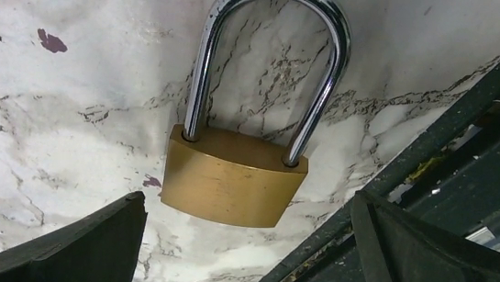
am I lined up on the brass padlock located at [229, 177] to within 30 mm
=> yes
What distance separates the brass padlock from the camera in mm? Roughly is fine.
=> ~144 mm
